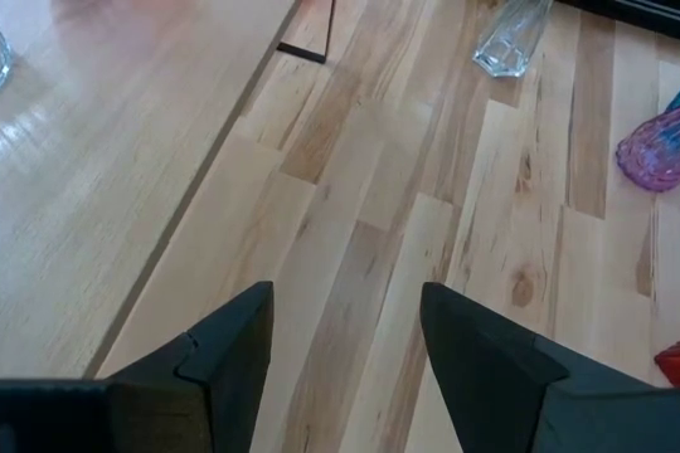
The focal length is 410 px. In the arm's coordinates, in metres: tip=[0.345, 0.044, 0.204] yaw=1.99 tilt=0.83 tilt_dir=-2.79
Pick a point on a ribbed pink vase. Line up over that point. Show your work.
Ribbed pink vase: at (668, 151)
Where the gripper would land: (309, 391)
Gap right in the picture ≈ 0.333 m
Gap up in the picture ≈ 0.206 m
Picture right, in the arm's axes = (cos(yaw), sin(yaw)) = (cos(1.99), sin(1.99)) = (-0.407, 0.913)
Picture up, in the arm's axes = (-sin(yaw), cos(yaw)) = (-0.913, -0.407)
Move = gap right × picture right + gap up × picture up = 0.333 × (-0.407, 0.913) + 0.206 × (-0.913, -0.407) = (-0.324, 0.220) m
New position = tip + move = (0.345, 0.044) + (-0.324, 0.220) = (0.021, 0.264) m
Distance to move = √((-0.324)² + 0.220²) = 0.392 m
Lined up before moving (within 0.02 m)? 0.392 ≥ 0.02, so no
